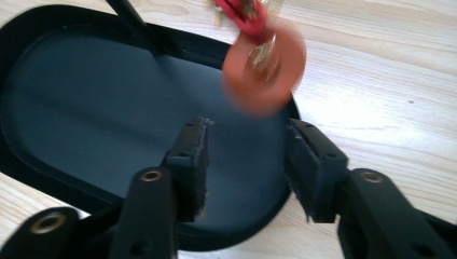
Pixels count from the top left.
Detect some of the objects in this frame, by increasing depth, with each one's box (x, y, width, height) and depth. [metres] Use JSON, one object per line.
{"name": "orange round object", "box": [222, 26, 84, 92], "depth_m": 0.123}
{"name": "black rod", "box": [107, 0, 56, 56], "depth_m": 0.200}
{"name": "black oval tray", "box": [0, 5, 297, 245], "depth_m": 0.218}

